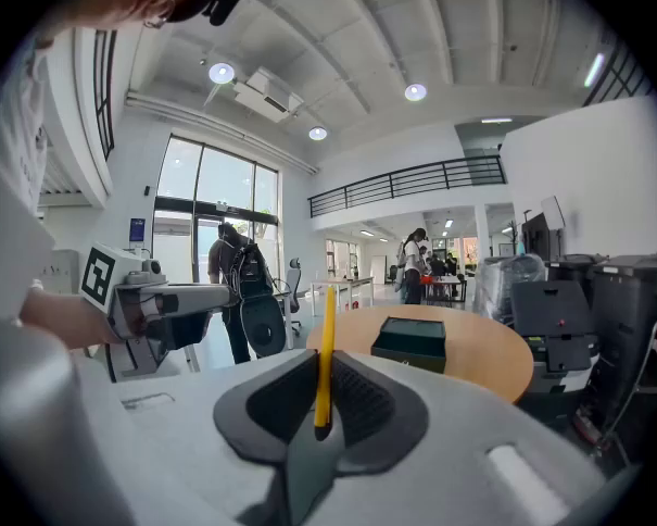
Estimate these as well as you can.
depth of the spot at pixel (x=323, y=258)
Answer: 6131 mm
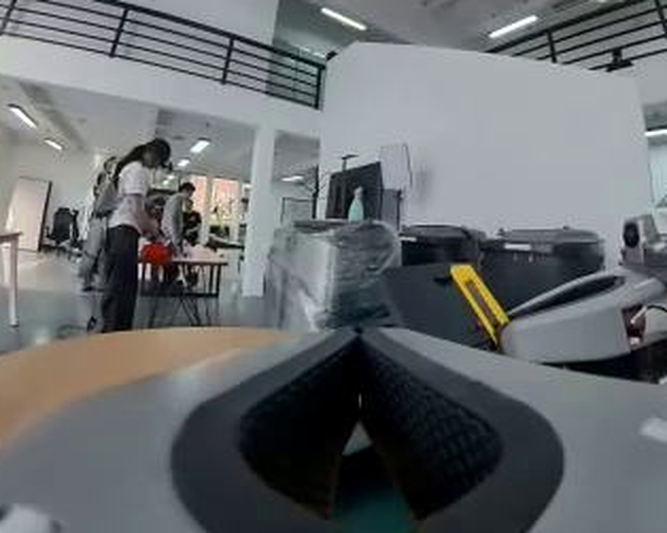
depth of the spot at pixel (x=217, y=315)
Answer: 3613 mm
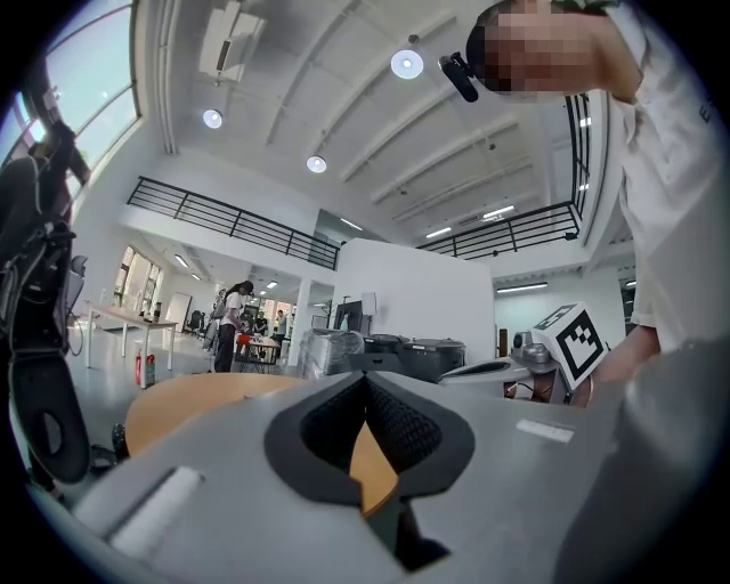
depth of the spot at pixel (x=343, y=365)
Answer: 1497 mm
